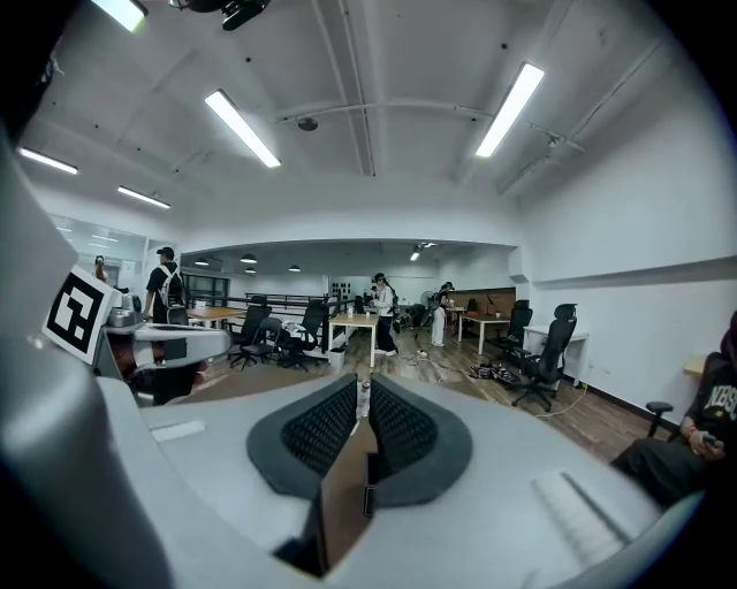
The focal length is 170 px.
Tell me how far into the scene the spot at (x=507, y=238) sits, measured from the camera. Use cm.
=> 259.8 centimetres.
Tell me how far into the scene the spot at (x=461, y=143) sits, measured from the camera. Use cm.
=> 195.7 centimetres.
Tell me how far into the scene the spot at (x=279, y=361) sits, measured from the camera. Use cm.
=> 255.7 centimetres.
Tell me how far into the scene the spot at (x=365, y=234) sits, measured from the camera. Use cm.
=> 286.6 centimetres.
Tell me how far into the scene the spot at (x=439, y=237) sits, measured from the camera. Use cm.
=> 274.2 centimetres.
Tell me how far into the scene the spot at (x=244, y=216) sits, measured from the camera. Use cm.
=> 312.0 centimetres.
